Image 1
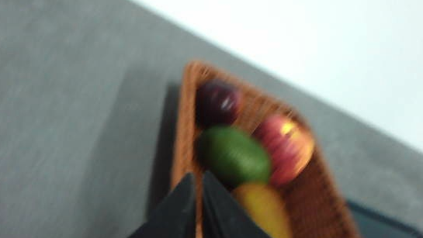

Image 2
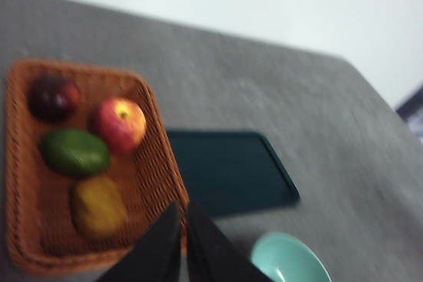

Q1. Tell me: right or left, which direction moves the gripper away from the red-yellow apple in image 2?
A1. Right

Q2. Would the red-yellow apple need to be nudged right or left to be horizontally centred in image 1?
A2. Left

